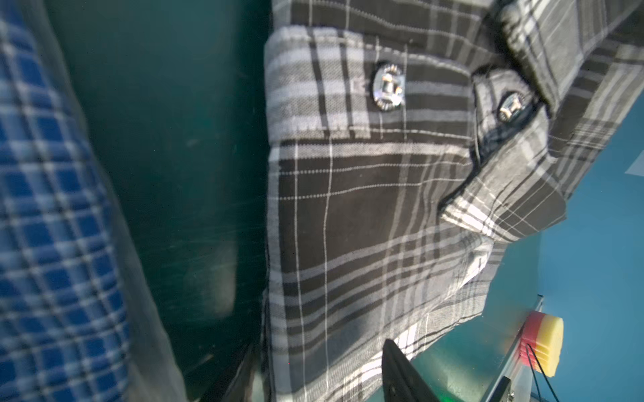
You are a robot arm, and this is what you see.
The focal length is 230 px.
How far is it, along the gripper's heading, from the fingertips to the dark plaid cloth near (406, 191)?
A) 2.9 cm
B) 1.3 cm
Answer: A
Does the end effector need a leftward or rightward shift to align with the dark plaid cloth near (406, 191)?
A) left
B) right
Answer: B
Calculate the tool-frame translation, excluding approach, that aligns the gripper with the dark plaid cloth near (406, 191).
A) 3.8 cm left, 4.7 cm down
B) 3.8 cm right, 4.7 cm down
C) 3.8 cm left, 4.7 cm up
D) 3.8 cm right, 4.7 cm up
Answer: D
